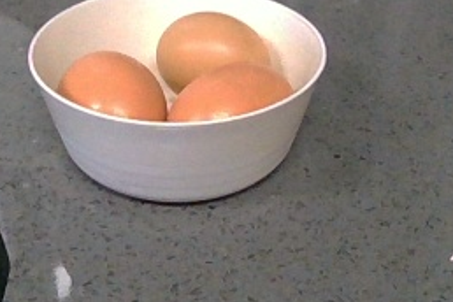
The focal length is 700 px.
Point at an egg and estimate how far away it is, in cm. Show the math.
Position in the image: (107, 81)
Endpoints: (68, 68), (166, 101)
Span in the image = sqrt((166 - 68)^2 + (101 - 68)^2) = 103 px
Physical span: about 4.2 cm
Depth = focal length * physical span / span in the image = 700 * 4.2 / 103 = 28.5 cm
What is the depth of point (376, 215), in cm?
26.9
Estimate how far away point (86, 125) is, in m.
0.249
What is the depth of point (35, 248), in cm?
25.1
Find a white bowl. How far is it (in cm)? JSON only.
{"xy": [155, 160], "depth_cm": 25.1}
